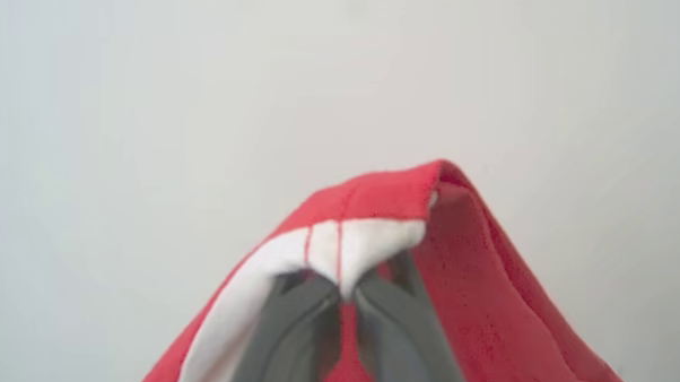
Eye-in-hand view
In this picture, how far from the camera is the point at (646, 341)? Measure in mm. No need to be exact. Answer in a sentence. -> The point at (646, 341) sits about 449 mm away.
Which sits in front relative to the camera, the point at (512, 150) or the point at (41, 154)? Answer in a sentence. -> Pretty sure it's the point at (512, 150).
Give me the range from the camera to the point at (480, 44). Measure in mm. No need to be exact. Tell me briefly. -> 387 mm from the camera.
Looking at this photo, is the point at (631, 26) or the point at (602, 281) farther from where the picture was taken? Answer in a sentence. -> The point at (602, 281) is further.
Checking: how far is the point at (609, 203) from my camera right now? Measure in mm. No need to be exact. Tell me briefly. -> 404 mm or so.
